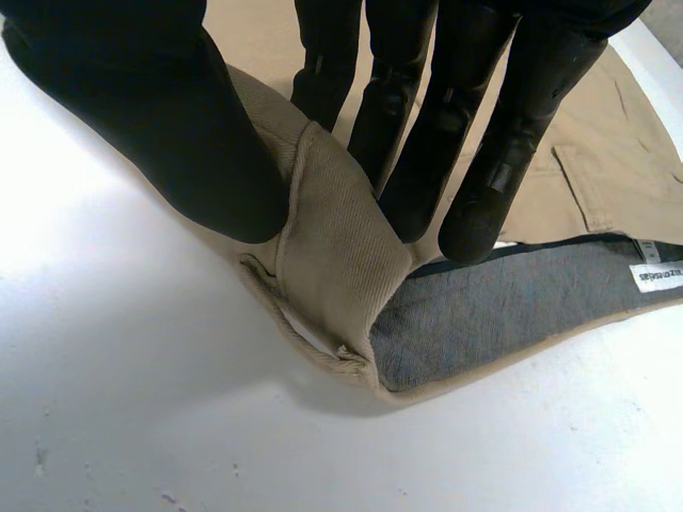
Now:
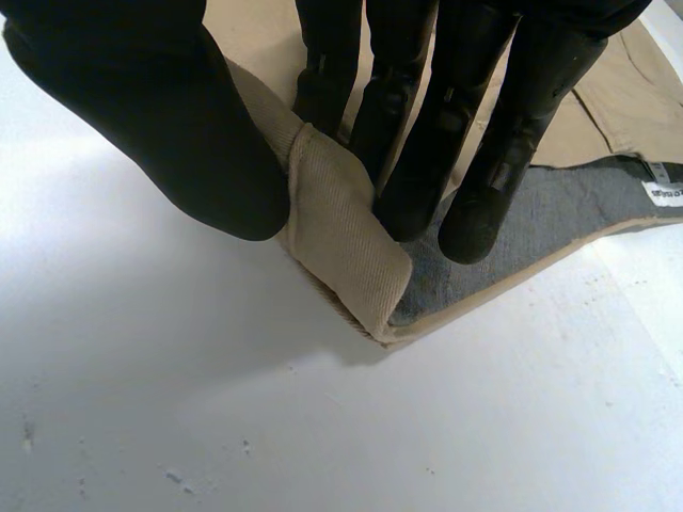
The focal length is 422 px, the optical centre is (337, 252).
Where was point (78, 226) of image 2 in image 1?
[86, 265]
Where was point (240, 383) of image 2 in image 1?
[231, 411]
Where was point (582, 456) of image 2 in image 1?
[545, 477]
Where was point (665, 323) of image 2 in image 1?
[631, 350]
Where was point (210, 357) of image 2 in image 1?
[204, 387]
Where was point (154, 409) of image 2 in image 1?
[152, 435]
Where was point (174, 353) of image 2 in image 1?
[171, 383]
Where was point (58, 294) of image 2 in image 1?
[67, 329]
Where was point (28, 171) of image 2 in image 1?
[41, 213]
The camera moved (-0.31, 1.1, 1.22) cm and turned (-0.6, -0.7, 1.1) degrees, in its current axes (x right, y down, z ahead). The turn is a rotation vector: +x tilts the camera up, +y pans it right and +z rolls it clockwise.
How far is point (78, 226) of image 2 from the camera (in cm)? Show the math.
Same point in image 1: (86, 265)
Lens distortion: small
Without the rotation = (86, 265) rotated by (0.6, 0.7, -1.1) degrees = (93, 265)
Shift in y = 265 - 226 = 39 px
Pixels from centre = 265 - 252 = 13 px
Depth = (focal length * move down - pixels from centre * move ahead) / shift = (422 * 1.1 - 13 * 1.22) / 39 = (464.2 - 15.86) / 39 = 448.34 / 39 = 11.5 cm
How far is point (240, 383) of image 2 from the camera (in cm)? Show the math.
Same point in image 1: (231, 411)
Lens distortion: small
Without the rotation = (231, 411) rotated by (0.6, 0.7, -1.1) degrees = (240, 407)
Shift in y = 407 - 383 = 24 px
Pixels from centre = 407 - 252 = 155 px
Depth = (focal length * move down - pixels from centre * move ahead) / shift = (422 * 1.1 - 155 * 1.22) / 24 = (464.2 - 189.1) / 24 = 275.1 / 24 = 11.5 cm
